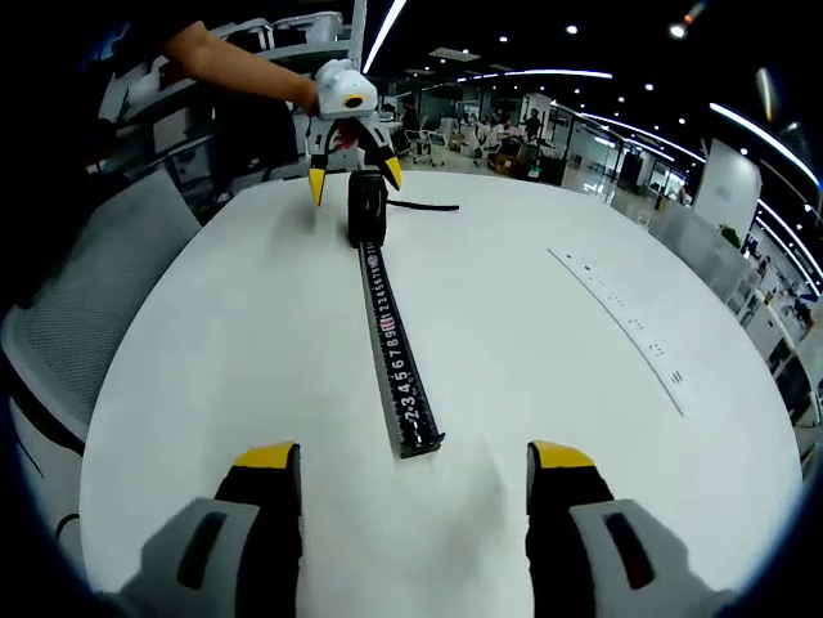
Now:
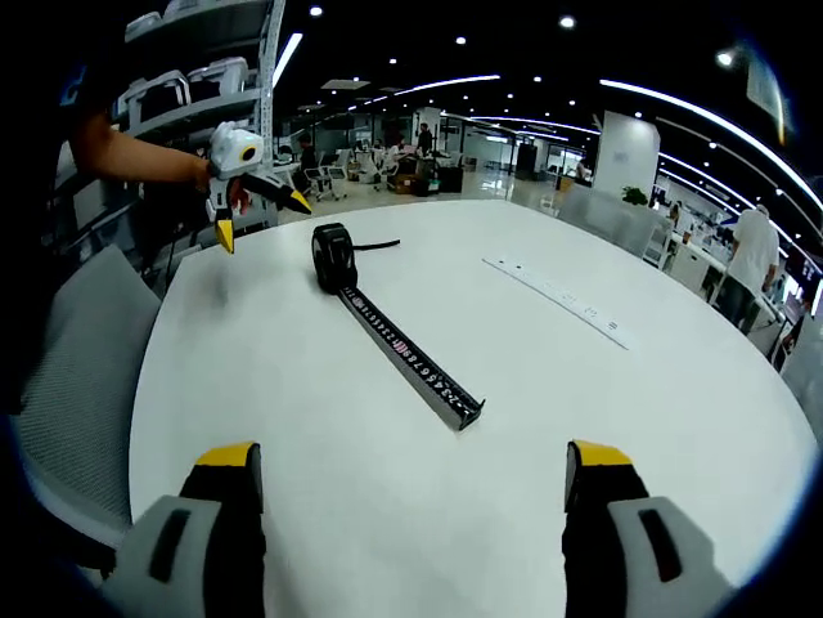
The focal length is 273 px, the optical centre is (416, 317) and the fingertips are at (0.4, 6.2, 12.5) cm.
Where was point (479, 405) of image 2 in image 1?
[438, 436]
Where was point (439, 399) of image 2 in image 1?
[393, 409]
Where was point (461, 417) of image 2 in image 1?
[405, 445]
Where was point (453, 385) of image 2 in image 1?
[420, 395]
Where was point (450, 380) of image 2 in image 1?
[420, 387]
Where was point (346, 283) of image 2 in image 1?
[371, 238]
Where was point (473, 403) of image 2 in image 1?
[433, 431]
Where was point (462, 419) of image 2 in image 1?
[407, 447]
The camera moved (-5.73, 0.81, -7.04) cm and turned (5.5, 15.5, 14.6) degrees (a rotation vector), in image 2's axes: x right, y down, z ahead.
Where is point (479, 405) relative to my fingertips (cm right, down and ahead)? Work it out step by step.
In image 1: (438, 436)
Lens distortion: small
Without the rotation = (438, 436) rotated by (-5.5, -15.5, -14.6) degrees = (398, 468)
Disparity in x = 398 - 479 = -81 px
Pixels from centre = 398 - 416 = -18 px
Depth = (focal length * move right - pixels from centre * move ahead) / disparity = (273 * (-5.73) - (-18) * (-7.04)) / (-81) = (-1564.29 - 126.72) / (-81) = -1691.01 / (-81) = 20.9 cm
Right of the camera: about 5.1 cm
Down from the camera: about 7.1 cm
Offset = (right, down, depth) - fingertips = (5.1, 7.1, 20.9) - (0.4, 6.2, 12.5) = (4.7, 0.9, 8.4) cm
Between the fingers? no
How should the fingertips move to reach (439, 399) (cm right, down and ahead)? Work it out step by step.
In image 1: (393, 409)
Lens distortion: small
Without the rotation = (393, 409) rotated by (-5.5, -15.5, -14.6) degrees = (344, 458)
Disparity in x = 344 - 439 = -95 px
Pixels from centre = 344 - 416 = -72 px
Depth = (focal length * move right - pixels from centre * move ahead) / disparity = (273 * (-5.73) - (-72) * (-7.04)) / (-95) = (-1564.29 - 506.88) / (-95) = -2071.17 / (-95) = 21.8 cm
Right of the camera: about 1.9 cm
Down from the camera: about 6.8 cm
Offset = (right, down, depth) - fingertips = (1.9, 6.8, 21.8) - (0.4, 6.2, 12.5) = (1.5, 0.6, 9.3) cm
Between the fingers? no
